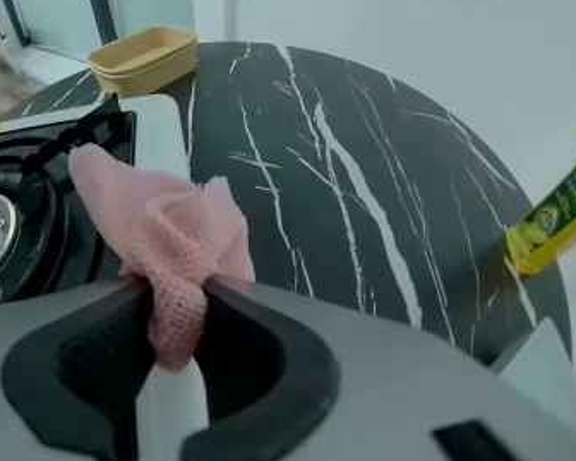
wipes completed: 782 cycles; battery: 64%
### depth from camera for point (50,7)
approximately 34.3in

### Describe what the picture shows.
A gripper holds a pink cloth near a stove on a dark, white-veined round table, with a yellow container and a yellow bottle also in view.

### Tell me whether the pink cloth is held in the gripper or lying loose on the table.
Held in the gripper

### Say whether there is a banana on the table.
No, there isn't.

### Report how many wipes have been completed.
782 wipe cycles have been completed.

